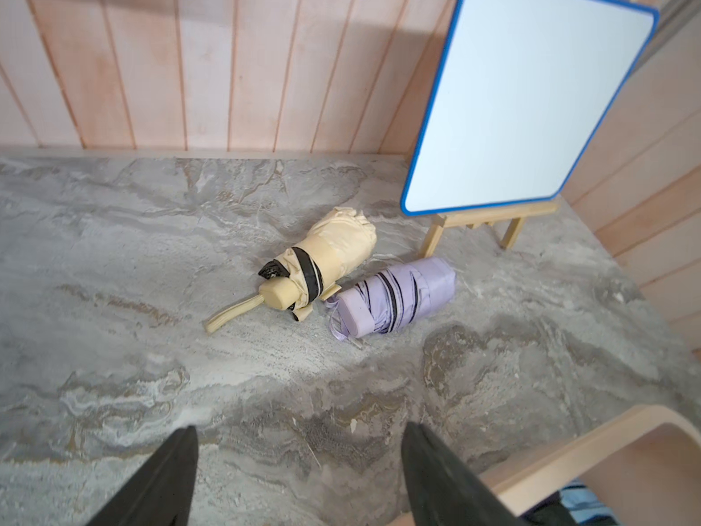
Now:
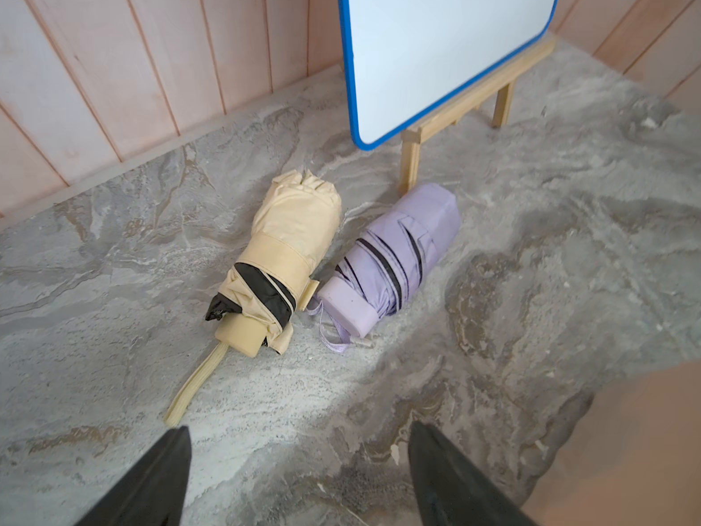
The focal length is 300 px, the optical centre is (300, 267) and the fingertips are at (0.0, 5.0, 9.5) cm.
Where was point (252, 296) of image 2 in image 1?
[299, 269]
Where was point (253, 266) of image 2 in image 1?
[305, 251]
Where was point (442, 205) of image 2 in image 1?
[444, 276]
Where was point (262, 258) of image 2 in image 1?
[313, 250]
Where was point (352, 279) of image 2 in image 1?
[365, 294]
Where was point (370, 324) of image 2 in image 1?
[367, 329]
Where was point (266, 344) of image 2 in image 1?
[291, 309]
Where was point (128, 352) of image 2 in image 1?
[194, 273]
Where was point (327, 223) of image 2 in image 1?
[362, 250]
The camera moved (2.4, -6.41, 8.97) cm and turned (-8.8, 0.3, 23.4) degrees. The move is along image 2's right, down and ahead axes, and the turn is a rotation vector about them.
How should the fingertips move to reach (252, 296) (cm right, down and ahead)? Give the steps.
Same point in image 1: (299, 269)
Lens distortion: small
Corrected for the turn = (299, 269) rotated by (8.8, -0.3, -23.4) degrees = (289, 224)
Disparity in y = 224 − 296 = -72 px
Pixels from centre = 224 − 267 = -43 px
Depth = (focal length × move down − pixels from centre × move ahead) / disparity = (300 × (-6.41) − (-43) × 8.97) / (-72) = (-1923 − (-385.71)) / (-72) = -1537.29 / (-72) = 21.4 cm
Right of the camera ≈ -3.4 cm
Down from the camera ≈ 1.9 cm
From the fingertips = (right, down, depth) − fingertips = (-3.4, 1.9, 21.4) − (0.0, 5.0, 9.5) = (-3.4, -3.1, 11.9) cm
Between the fingers? no
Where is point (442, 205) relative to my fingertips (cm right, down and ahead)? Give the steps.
Same point in image 1: (444, 276)
Lens distortion: small, but non-square pixels can throw off triangulation
Depth by eye ≈ 27.4 cm
Right of the camera ≈ 13.0 cm
Down from the camera ≈ -5.3 cm
From the fingertips = (right, down, depth) − fingertips = (13.0, -5.3, 27.4) − (0.0, 5.0, 9.5) = (13.0, -10.3, 17.9) cm
Between the fingers? no
